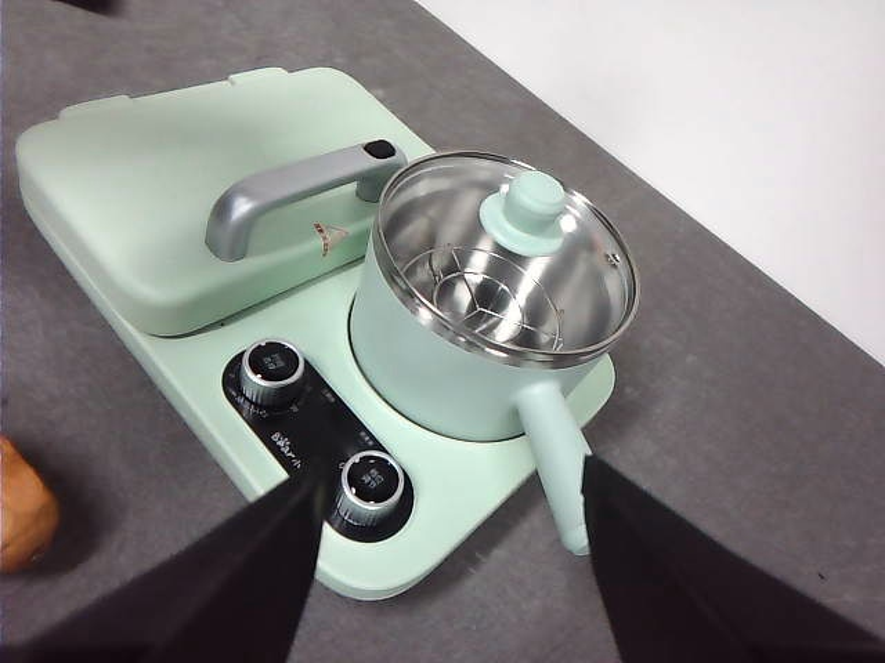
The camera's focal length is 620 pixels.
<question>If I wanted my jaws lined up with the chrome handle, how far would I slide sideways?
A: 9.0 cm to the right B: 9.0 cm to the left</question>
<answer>B</answer>
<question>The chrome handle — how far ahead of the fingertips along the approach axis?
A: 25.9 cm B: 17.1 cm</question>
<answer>A</answer>
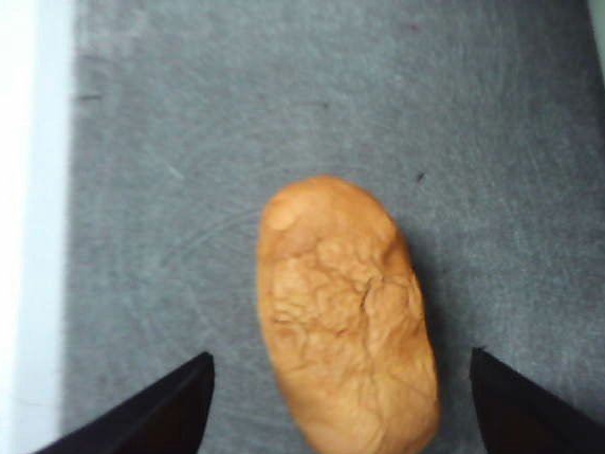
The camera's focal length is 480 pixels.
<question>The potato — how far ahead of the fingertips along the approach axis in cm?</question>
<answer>1.6 cm</answer>
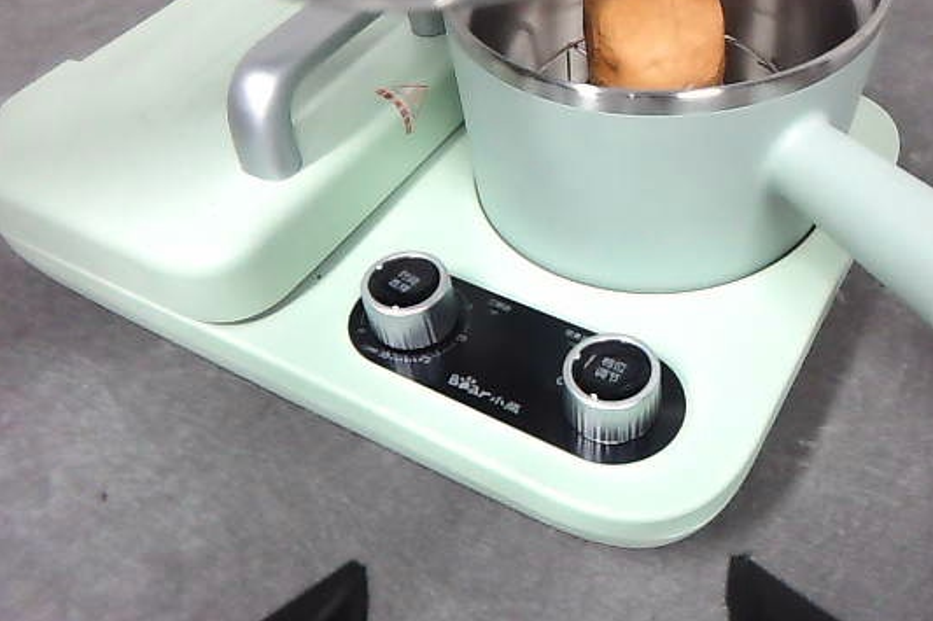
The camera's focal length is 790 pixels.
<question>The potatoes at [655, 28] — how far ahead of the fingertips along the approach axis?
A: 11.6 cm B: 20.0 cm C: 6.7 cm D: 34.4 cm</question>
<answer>B</answer>
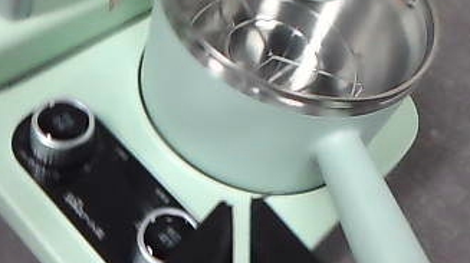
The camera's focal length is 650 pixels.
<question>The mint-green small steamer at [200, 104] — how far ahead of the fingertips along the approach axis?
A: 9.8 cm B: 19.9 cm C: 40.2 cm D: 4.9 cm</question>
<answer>B</answer>
